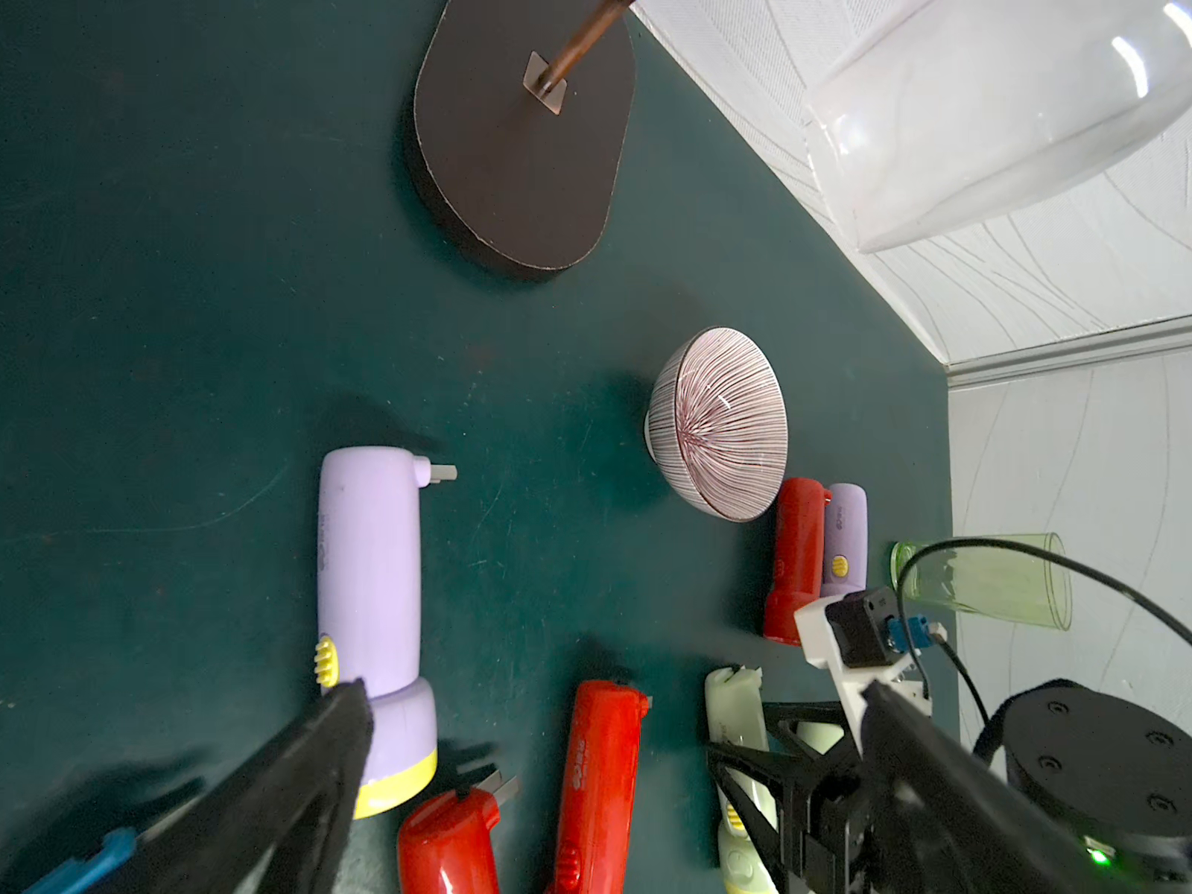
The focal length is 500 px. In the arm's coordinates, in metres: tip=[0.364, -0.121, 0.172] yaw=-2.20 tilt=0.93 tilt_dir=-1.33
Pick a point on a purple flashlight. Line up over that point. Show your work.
Purple flashlight: at (369, 573)
Where the gripper would land: (397, 628)
Gap right in the image ≈ -0.011 m
Gap up in the image ≈ 0.019 m
Image right, in the arm's axes = (cos(yaw), sin(yaw)) = (cos(-2.20), sin(-2.20)) = (-0.589, -0.808)
Image up, in the arm's axes = (-sin(yaw), cos(yaw)) = (0.808, -0.589)
Move = gap right · image right + gap up · image up = -0.011 · (-0.589, -0.808) + 0.019 · (0.808, -0.589) = (0.022, -0.002) m
Target = tip + move = (0.364, -0.121) + (0.022, -0.002) = (0.386, -0.123) m
Length of the move = √(0.022² + (-0.002)²) = 0.022 m
Lined up before the move (within 0.02 m)? 0.022 ≥ 0.02, so no
